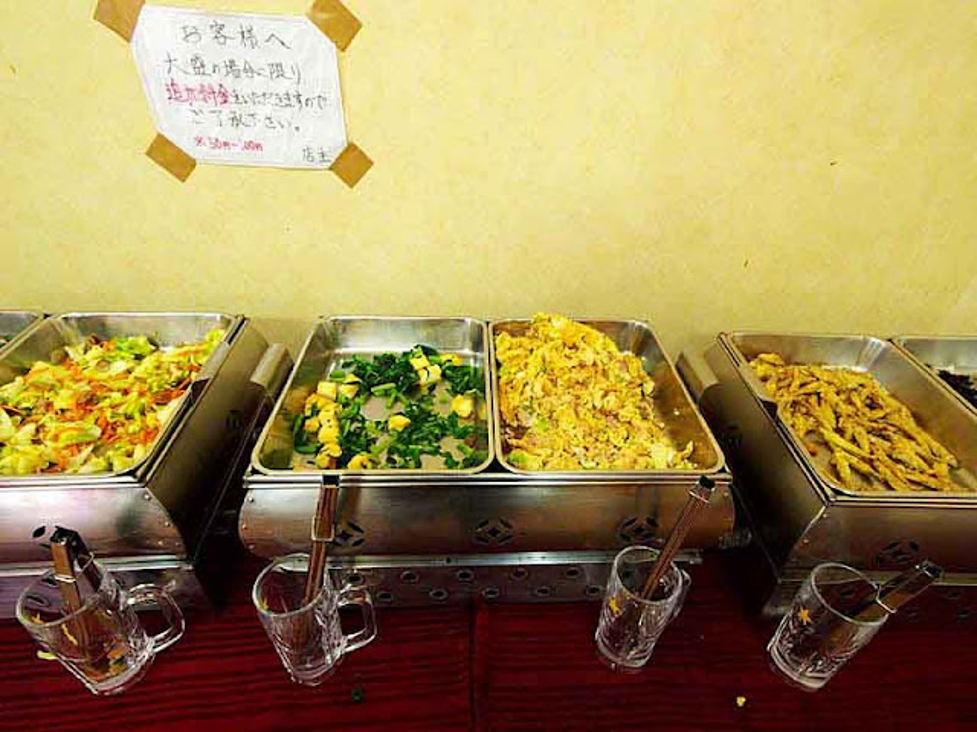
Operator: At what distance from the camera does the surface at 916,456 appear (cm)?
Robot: It's 69.8 centimetres away.
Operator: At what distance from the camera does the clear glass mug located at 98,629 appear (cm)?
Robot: It's 53.6 centimetres away.
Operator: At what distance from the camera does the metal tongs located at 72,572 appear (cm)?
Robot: It's 48.6 centimetres away.
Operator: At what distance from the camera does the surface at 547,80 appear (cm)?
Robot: It's 71.6 centimetres away.
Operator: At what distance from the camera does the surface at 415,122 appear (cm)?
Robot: It's 73.7 centimetres away.
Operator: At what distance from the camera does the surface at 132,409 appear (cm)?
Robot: It's 69.3 centimetres away.
